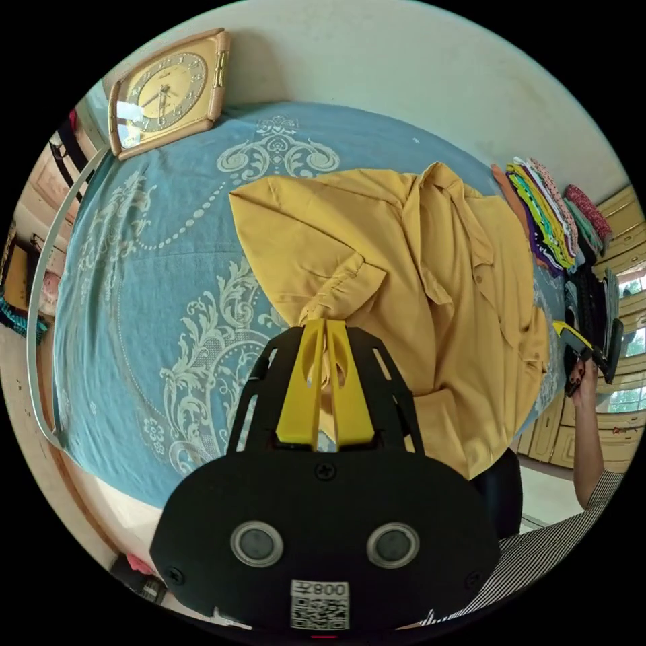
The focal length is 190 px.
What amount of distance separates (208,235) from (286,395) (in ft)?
1.000

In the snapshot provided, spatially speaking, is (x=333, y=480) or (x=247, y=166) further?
(x=247, y=166)

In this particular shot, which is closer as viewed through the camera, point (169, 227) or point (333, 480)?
point (333, 480)

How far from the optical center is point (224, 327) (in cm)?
24.3

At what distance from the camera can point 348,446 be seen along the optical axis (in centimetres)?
6.2

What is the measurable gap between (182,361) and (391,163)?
1.892 ft

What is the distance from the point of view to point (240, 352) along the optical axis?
241mm

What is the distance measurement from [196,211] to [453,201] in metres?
0.525

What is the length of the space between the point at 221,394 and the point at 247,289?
0.153 metres

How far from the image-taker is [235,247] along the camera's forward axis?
0.846 ft

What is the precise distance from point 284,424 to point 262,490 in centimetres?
2.6

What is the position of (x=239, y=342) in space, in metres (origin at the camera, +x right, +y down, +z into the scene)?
(-0.114, 0.018, 0.243)

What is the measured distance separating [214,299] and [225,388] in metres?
0.126

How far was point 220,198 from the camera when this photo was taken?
0.862 ft

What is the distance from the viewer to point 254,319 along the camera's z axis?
0.250 metres

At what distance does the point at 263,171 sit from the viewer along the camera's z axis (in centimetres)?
28.1

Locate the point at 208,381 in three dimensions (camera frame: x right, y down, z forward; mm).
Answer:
(-163, 74, 231)

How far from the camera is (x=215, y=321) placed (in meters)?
0.242

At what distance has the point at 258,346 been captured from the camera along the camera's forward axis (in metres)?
0.246

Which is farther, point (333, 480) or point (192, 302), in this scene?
point (192, 302)

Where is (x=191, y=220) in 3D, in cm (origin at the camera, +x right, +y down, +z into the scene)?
(-23.2, -18.9, 25.1)
